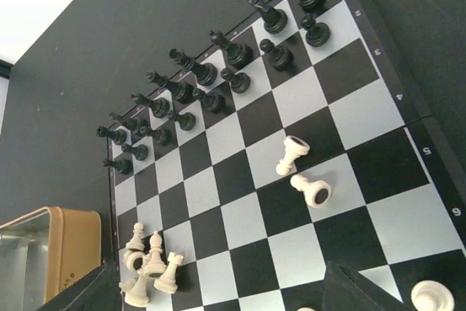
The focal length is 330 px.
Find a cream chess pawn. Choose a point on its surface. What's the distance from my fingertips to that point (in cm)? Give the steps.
Where the fingertips would meet: at (221, 282), depth ≈ 9.6 cm
Cream chess pawn: at (318, 191), depth ≈ 18.3 cm
Forward = object depth - fingertip depth = 18.3 - 9.6 = 8.7 cm
Right of the fingertips ≈ 5.6 cm
Down from the fingertips ≈ -2.0 cm
Distance = √(forward² + right² + down²) = √(8.7² + 5.6² + (-2.0)²) = 10.5 cm
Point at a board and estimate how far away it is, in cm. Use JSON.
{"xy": [399, 217], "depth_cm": 16.3}
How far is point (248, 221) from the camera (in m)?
0.22
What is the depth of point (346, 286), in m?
0.08
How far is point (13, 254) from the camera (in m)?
0.45
